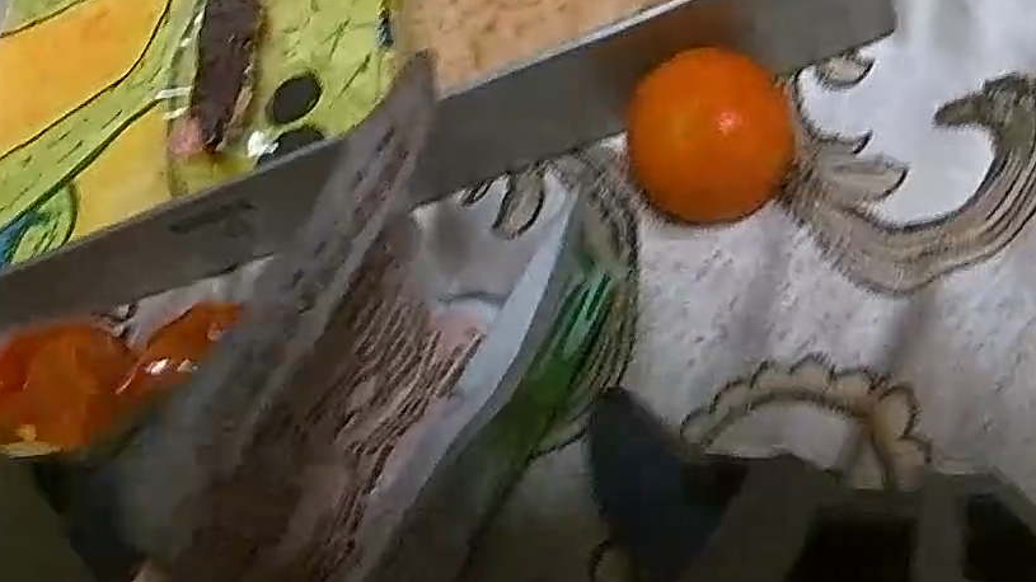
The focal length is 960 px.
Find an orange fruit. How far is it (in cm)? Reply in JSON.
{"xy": [709, 117], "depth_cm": 17.2}
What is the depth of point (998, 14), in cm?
16.7
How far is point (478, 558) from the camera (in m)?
0.15
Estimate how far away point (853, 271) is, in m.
0.15
